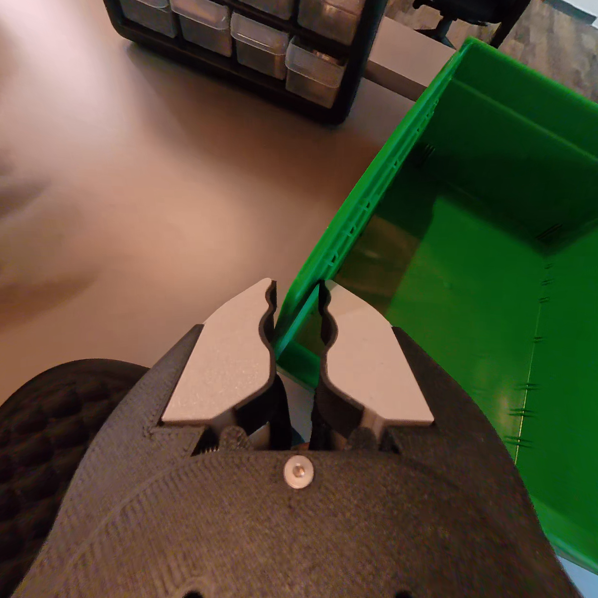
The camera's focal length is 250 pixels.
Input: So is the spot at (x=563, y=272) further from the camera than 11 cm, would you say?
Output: yes
